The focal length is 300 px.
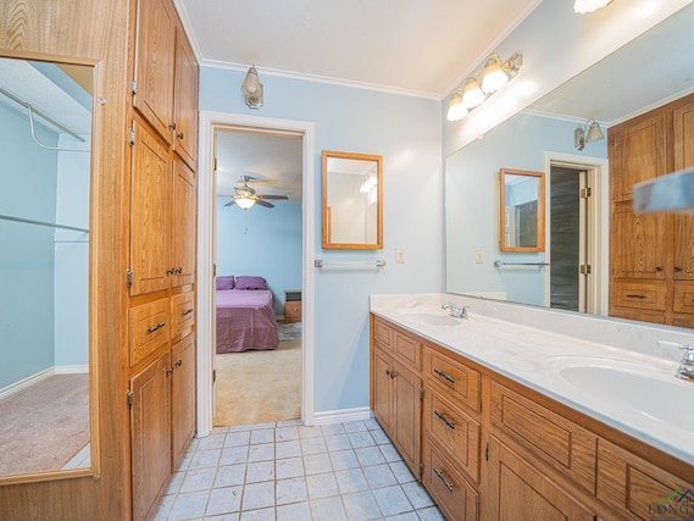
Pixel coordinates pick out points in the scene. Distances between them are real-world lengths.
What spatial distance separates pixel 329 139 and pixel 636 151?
1590 mm

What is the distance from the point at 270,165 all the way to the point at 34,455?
11.0 feet

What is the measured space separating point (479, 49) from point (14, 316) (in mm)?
2635

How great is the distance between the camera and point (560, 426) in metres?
0.81

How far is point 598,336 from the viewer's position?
1.22 metres

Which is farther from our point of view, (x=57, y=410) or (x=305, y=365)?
(x=305, y=365)

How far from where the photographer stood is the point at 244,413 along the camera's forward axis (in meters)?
2.19

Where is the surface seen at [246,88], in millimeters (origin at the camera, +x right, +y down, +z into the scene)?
(-623, -1066, 1821)

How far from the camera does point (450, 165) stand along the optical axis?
2.19 meters

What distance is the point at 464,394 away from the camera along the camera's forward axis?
1.16 m

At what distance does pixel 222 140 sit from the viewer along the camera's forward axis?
3.03m

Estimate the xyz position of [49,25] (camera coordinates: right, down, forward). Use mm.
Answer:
(-1023, -808, 989)

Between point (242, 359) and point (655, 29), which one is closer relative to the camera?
point (655, 29)

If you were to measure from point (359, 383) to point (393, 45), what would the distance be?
2.20 m

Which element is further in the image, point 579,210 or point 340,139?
point 340,139

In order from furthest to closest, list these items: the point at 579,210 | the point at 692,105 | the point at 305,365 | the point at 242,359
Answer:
the point at 242,359 > the point at 305,365 > the point at 579,210 > the point at 692,105

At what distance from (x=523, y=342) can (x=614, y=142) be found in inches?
33.6

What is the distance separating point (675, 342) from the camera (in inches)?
39.7

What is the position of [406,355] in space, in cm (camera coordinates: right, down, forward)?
(32, 51, 160)

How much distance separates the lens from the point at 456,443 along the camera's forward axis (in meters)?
1.19

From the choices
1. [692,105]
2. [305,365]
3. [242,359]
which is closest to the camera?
[692,105]

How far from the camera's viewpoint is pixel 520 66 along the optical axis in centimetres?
160

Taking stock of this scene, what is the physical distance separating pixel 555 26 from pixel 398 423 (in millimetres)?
2173
